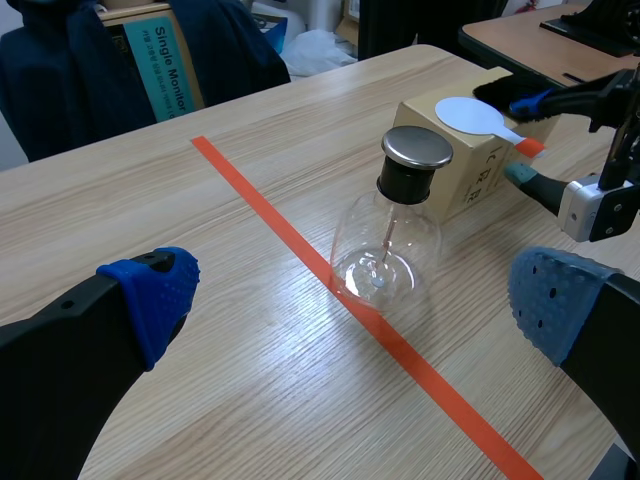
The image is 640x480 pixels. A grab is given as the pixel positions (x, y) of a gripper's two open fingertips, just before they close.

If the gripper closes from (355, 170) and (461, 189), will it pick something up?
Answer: Yes

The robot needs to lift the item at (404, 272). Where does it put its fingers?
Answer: [[358, 155], [462, 207]]

